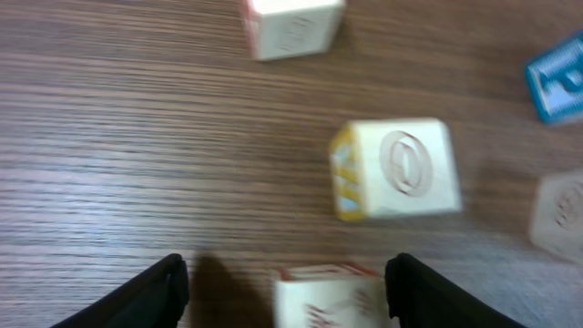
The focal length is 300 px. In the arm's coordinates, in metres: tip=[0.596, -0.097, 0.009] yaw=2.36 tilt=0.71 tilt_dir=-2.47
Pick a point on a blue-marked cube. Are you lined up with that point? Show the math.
Blue-marked cube: pixel (556, 68)
Going straight down, the gripper lands at: (289, 269)
Gap right in the picture ≈ 0.109 m
Gap up in the picture ≈ 0.079 m
Picture right, in the arm's axes = (cos(yaw), sin(yaw)) = (cos(2.36), sin(2.36)) = (-0.710, 0.704)
Picture up, in the arm's axes = (-sin(yaw), cos(yaw)) = (-0.704, -0.710)
Move = gap right · picture right + gap up · picture up = 0.109 · (-0.710, 0.704) + 0.079 · (-0.704, -0.710) = (-0.133, 0.021) m
Target = tip + move = (0.596, -0.097) + (-0.133, 0.021) = (0.463, -0.076) m
Length of the move = √((-0.133)² + 0.021²) = 0.135 m
Lined up (within 0.02 m)? 0.135 ≥ 0.02, so no
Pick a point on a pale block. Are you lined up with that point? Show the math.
Pale block: pixel (557, 220)
Going straight down, the gripper lands at: (289, 269)
Gap right in the picture ≈ 0.117 m
Gap up in the picture ≈ 0.019 m
Picture right, in the arm's axes = (cos(yaw), sin(yaw)) = (cos(2.36), sin(2.36)) = (-0.710, 0.704)
Picture up, in the arm's axes = (-sin(yaw), cos(yaw)) = (-0.704, -0.710)
Move = gap right · picture right + gap up · picture up = 0.117 · (-0.710, 0.704) + 0.019 · (-0.704, -0.710) = (-0.096, 0.069) m
Target = tip + move = (0.596, -0.097) + (-0.096, 0.069) = (0.500, -0.028) m
Length of the move = √((-0.096)² + 0.069²) = 0.118 m
Lined up (within 0.02 m)? 0.118 ≥ 0.02, so no
